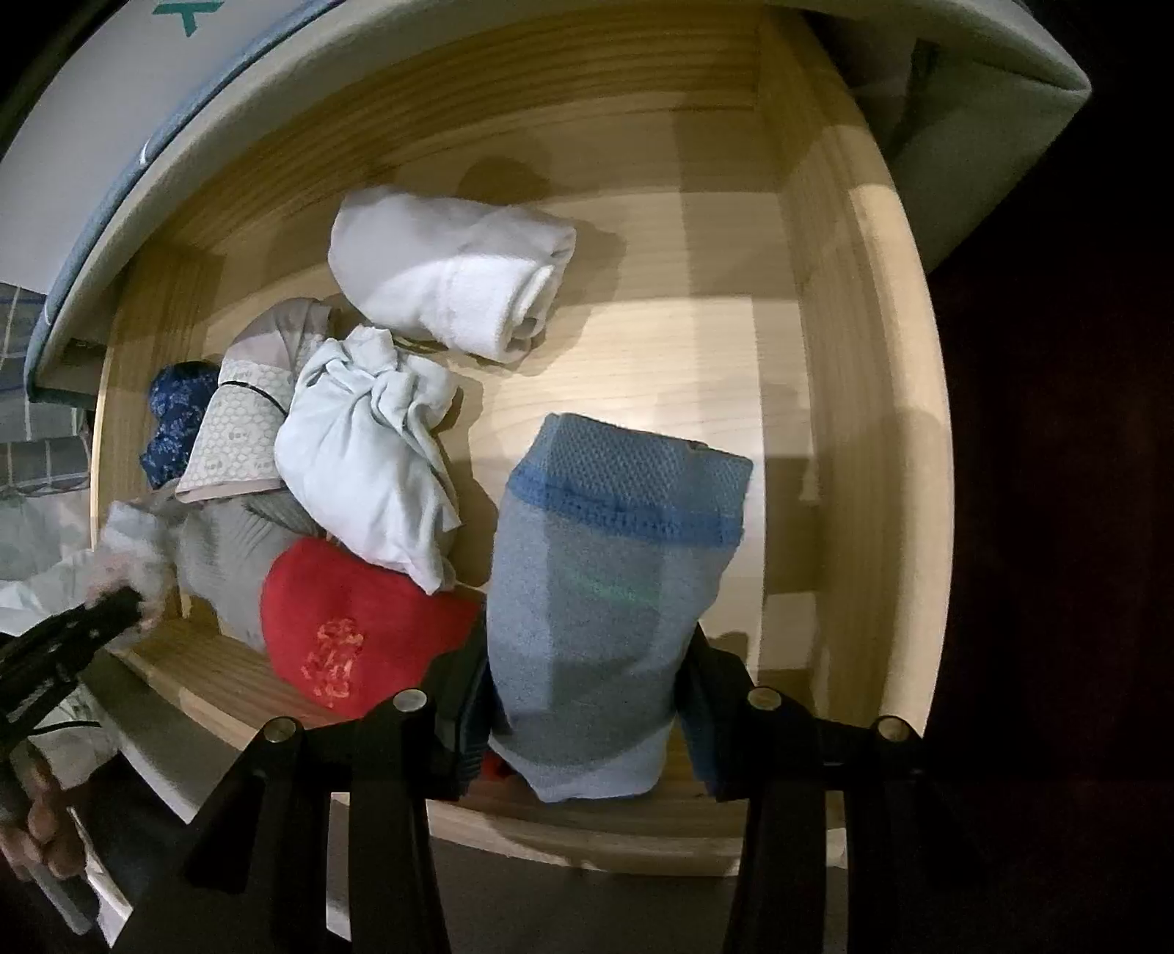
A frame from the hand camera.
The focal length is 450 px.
Input: If the camera had to dodge the pale wooden drawer seen at [866, 412], which way should it dodge, right or left?
Output: left
Input: If the centre marker had to be moved to sit on the pale wooden drawer seen at [866, 412], should the marker go right or left?
Output: right
Input: In a y-up frame laid over the photo, is the y component of the offset vector from the red roll seen at [353, 632] toward the white roll seen at [456, 272] negative or positive?
Output: positive
Input: If fog creeps into the image from the bottom edge, which of the white roll seen at [456, 272] or the red roll seen at [353, 632] is swallowed first?
Output: the red roll
Input: In a nearest-first ordering of the blue-grey underwear roll seen at [610, 588] and the red roll seen at [353, 632] by distance from the camera, would placing the red roll seen at [353, 632] first be wrong or correct?
Output: wrong
Input: If the arm reached for the image centre instead of the red roll seen at [353, 632], which way would it be off from the red roll seen at [353, 632], left or right?
Output: right
